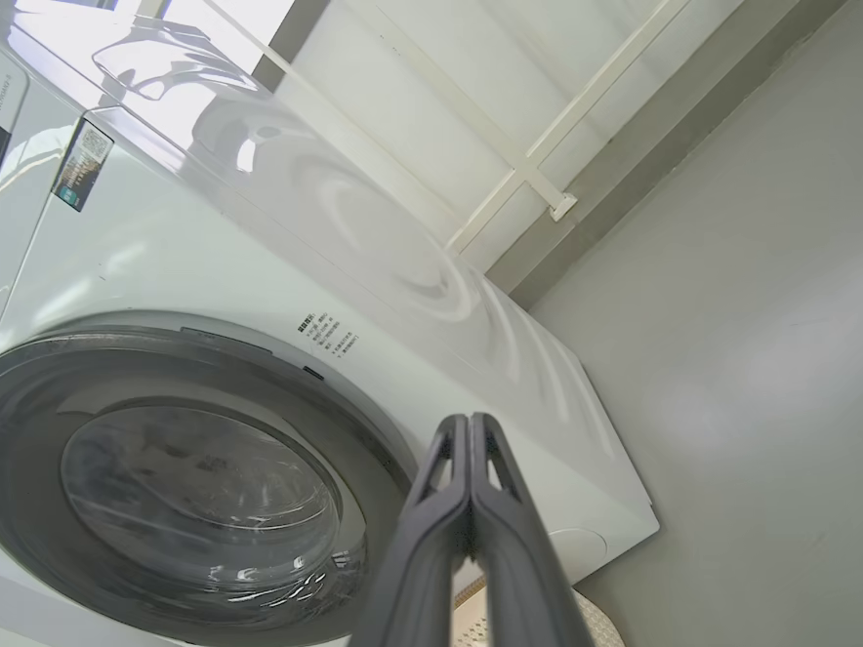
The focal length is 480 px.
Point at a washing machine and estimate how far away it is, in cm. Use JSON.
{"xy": [174, 338], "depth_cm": 37.9}
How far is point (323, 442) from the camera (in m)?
0.435
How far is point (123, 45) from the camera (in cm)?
42.7
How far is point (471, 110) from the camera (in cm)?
107.5
